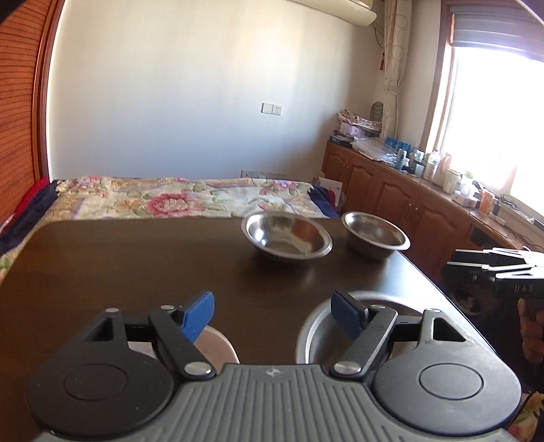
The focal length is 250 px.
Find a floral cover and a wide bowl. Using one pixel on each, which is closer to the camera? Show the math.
Floral cover: at (87, 197), depth ~ 92.3 cm
Wide bowl: at (286, 237), depth ~ 40.9 cm
Compare the depths: 40.9 < 92.3
Closer: wide bowl
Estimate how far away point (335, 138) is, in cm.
213.5
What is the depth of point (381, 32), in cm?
173.9
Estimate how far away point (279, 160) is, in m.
2.220
